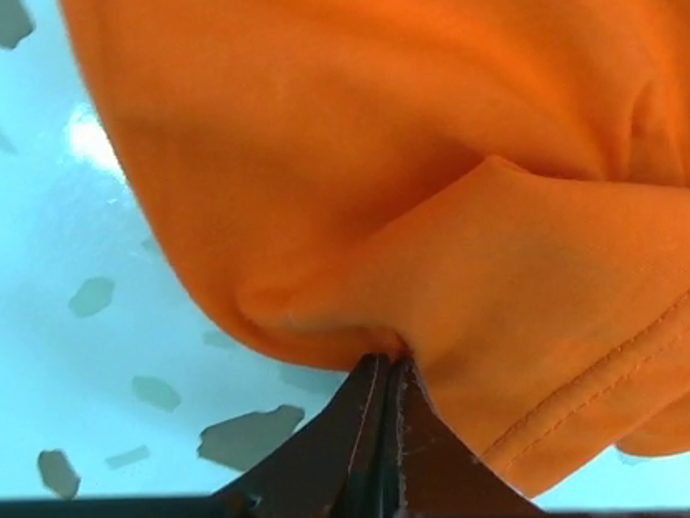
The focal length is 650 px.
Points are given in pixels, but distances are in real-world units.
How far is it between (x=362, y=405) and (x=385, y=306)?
0.098 feet

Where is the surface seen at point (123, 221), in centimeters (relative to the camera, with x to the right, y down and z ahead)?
(-4.6, -0.8, 14.3)

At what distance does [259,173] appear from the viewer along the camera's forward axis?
135 mm

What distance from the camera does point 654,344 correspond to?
134 mm

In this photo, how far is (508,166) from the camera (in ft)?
0.42

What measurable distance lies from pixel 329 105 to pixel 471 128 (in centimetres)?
2.9

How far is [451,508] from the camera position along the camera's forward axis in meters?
0.07

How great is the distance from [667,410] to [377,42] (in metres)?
0.11

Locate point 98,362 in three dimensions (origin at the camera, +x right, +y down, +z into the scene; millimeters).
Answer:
(-55, 23, 152)

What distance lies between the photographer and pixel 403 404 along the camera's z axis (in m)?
0.11

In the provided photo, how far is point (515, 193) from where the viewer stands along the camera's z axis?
12.8 centimetres

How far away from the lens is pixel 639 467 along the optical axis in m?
0.16

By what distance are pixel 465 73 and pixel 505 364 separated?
0.06 metres

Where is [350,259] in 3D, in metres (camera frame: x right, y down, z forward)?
(0.001, 0.000, 0.137)

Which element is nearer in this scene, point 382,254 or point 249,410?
point 382,254

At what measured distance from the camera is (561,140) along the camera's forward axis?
0.13 m

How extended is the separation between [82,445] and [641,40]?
15.4cm

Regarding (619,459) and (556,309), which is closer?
(556,309)

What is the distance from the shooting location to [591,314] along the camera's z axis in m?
0.13

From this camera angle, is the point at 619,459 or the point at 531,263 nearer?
the point at 531,263

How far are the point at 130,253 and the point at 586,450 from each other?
4.42 inches
